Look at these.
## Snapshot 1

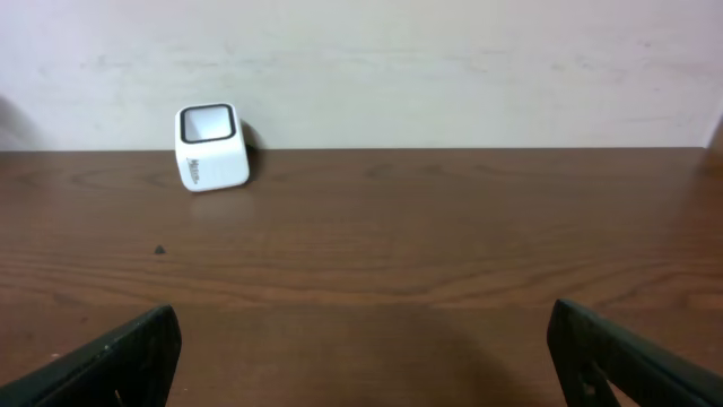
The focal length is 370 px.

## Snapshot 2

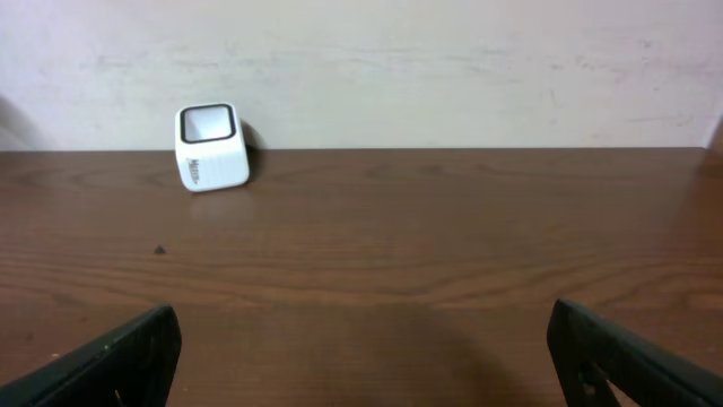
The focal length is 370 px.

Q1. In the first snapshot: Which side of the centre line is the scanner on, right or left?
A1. Left

